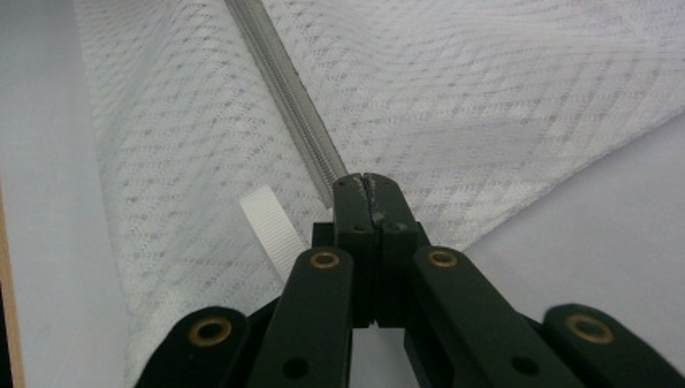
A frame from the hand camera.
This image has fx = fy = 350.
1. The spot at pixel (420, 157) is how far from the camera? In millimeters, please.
119 millimeters
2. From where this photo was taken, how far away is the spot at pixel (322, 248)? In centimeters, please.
7.5 centimeters
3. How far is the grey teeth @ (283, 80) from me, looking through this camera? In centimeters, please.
14.0 centimeters
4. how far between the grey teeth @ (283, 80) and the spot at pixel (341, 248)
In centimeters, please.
8.8 centimeters
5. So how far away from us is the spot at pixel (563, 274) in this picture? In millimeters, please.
98 millimeters
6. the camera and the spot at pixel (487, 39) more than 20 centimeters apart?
nope
